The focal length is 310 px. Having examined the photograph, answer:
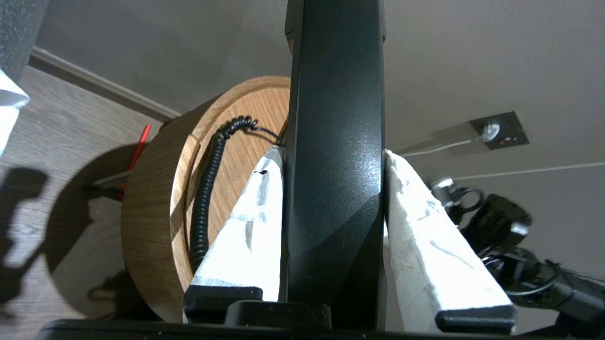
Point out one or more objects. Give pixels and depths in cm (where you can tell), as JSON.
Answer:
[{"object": "phone handset", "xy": [335, 95], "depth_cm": 10.3}, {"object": "socket", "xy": [501, 135], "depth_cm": 73.1}, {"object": "red stick", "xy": [139, 146]}]

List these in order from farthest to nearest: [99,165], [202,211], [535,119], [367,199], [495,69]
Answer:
[99,165] → [535,119] → [495,69] → [202,211] → [367,199]

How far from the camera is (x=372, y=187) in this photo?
96mm

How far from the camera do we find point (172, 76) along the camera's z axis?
66.4 cm

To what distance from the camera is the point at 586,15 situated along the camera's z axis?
1.338 ft

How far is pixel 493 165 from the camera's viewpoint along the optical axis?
0.91 meters

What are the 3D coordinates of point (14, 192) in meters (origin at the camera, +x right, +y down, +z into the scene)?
(-0.625, 0.039, 0.660)

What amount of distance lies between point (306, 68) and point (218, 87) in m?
0.62

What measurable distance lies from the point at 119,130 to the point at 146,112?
3.28 inches

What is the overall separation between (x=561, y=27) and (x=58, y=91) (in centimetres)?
98.5

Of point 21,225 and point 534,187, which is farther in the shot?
point 534,187

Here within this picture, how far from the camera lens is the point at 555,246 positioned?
0.79 metres

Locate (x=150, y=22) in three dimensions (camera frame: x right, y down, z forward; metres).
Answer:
(-0.254, -0.251, 0.506)

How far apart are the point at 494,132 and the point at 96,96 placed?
0.96 m

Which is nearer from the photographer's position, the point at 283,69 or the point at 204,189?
the point at 204,189

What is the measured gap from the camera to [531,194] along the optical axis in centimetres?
87.1

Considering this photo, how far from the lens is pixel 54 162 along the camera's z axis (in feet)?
2.33

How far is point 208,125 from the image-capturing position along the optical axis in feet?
1.19
